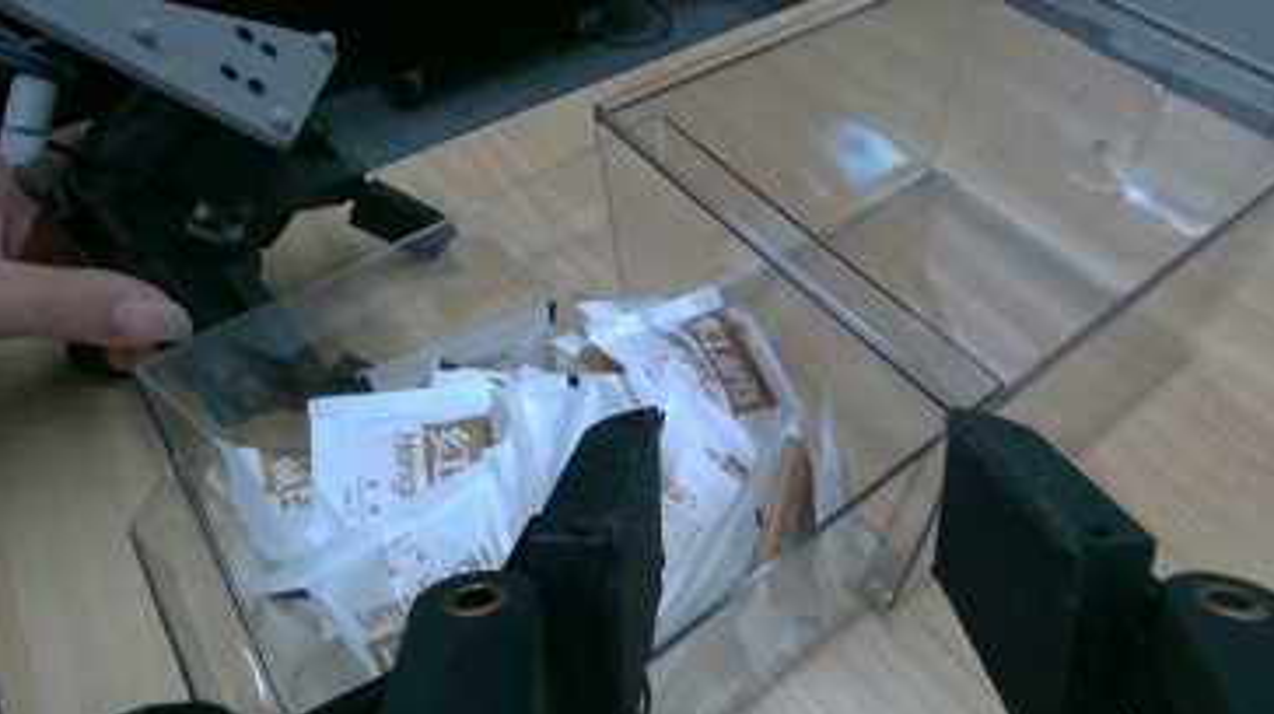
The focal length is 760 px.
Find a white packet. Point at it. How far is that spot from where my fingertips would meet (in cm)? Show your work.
Where the fingertips would meet: pixel (797, 463), depth ≈ 11.2 cm
White packet: pixel (397, 439), depth ≈ 21.6 cm
Ahead = object depth - fingertip depth = 21.6 - 11.2 = 10.4 cm
Right of the fingertips ≈ -10.5 cm
Down from the fingertips ≈ -0.1 cm
Straight-line distance = √(ahead² + right² + down²) = √(10.4² + (-10.5)² + (-0.1)²) = 14.8 cm
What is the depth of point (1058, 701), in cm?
7.6
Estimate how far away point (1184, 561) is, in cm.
26.8
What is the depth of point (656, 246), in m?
0.254
